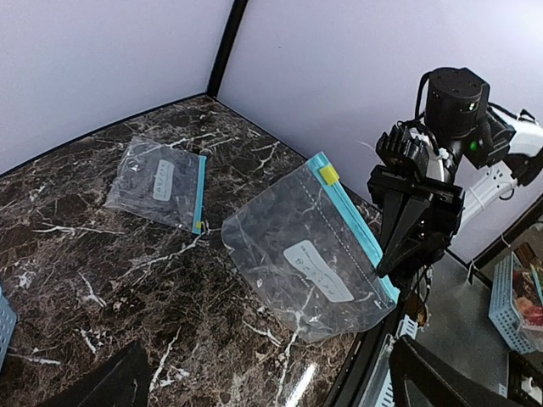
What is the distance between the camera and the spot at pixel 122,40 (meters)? around 0.522 m
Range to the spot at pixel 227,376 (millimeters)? around 357 mm
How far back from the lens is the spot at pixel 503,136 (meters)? around 0.266 m
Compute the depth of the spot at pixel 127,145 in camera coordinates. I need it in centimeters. around 60.1 cm
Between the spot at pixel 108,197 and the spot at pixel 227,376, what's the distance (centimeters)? around 35.9 cm
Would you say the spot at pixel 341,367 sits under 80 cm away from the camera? yes
